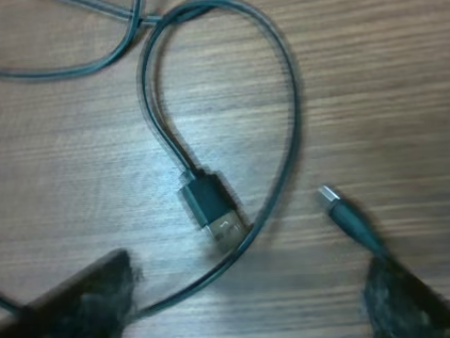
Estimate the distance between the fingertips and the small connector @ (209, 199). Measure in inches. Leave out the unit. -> 1.6
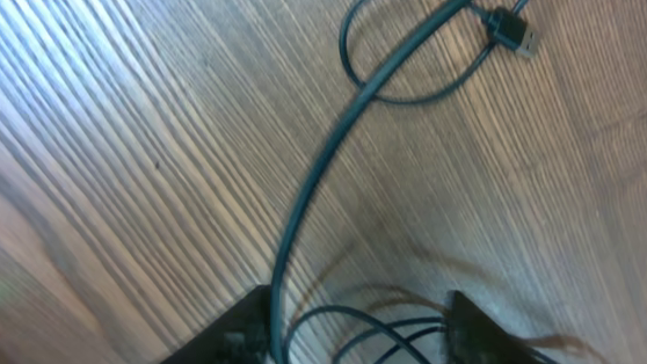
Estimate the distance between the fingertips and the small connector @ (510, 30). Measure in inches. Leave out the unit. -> 6.2
